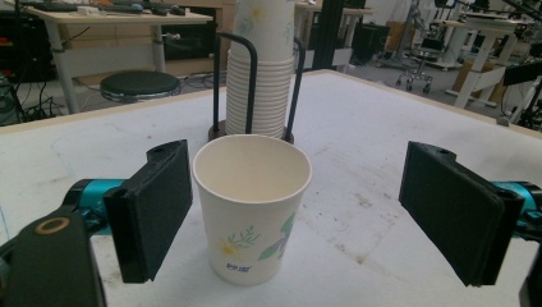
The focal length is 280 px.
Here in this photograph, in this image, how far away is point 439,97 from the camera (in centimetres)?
287.0

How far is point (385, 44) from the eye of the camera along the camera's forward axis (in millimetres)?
4295

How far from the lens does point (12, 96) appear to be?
1.328 m

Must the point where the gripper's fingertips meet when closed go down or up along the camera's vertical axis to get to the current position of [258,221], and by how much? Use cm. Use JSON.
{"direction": "down", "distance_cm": 3.0}

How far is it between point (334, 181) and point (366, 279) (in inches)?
4.68

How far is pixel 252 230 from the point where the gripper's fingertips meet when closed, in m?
0.058

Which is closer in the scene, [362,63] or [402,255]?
[402,255]

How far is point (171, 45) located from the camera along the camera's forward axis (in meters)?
2.536

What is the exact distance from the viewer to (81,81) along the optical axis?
7.156 feet

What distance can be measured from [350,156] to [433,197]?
0.879 feet

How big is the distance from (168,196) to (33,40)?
104.69 inches

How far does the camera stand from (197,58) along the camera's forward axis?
9.084 feet

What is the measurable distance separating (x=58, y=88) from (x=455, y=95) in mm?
3729

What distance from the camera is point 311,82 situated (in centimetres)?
62.3

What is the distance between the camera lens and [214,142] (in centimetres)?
17.8

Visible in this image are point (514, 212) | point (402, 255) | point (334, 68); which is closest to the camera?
point (514, 212)

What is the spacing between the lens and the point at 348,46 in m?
2.773

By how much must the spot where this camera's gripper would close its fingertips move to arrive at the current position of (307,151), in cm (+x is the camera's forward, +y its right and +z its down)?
(23.6, 3.6, -1.0)

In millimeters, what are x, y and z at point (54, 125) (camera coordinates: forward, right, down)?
(342, -270, -34)

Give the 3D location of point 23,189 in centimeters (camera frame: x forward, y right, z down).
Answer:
(24.1, -21.7, 3.2)

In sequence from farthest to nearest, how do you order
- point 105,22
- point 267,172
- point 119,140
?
1. point 105,22
2. point 119,140
3. point 267,172

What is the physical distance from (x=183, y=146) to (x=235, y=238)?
81mm

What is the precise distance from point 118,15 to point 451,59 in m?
4.727

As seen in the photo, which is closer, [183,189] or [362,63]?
[183,189]

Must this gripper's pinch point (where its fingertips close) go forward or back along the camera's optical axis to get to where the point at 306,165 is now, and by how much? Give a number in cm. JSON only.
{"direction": "forward", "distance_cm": 6.1}

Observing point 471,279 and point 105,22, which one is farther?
point 105,22

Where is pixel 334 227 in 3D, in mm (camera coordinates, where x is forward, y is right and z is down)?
(241, 55, 64)
